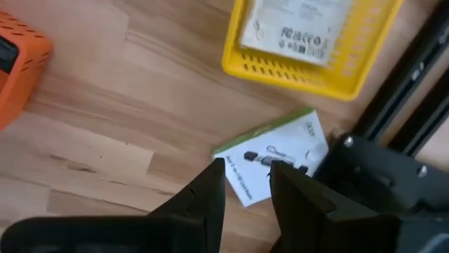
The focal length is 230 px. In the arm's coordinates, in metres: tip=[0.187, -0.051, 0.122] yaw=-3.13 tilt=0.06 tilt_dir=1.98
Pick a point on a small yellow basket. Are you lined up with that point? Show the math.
Small yellow basket: at (298, 78)
Spot straight below the gripper: (235, 90)
Gap right in the image ≈ 0.050 m
Gap up in the image ≈ 0.022 m
Image right, in the arm's axes = (cos(yaw), sin(yaw)) = (cos(-3.13), sin(-3.13)) = (-1.000, -0.012)
Image up, in the arm's axes = (-sin(yaw), cos(yaw)) = (0.012, -1.000)
Move = gap right · image right + gap up · image up = 0.050 · (-1.000, -0.012) + 0.022 · (0.012, -1.000) = (-0.050, -0.023) m
New position = tip + move = (0.187, -0.051) + (-0.050, -0.023) = (0.137, -0.074) m
Length of the move = √((-0.050)² + (-0.023)²) = 0.055 m
Lined up (within 0.02 m)? 0.055 ≥ 0.02, so no
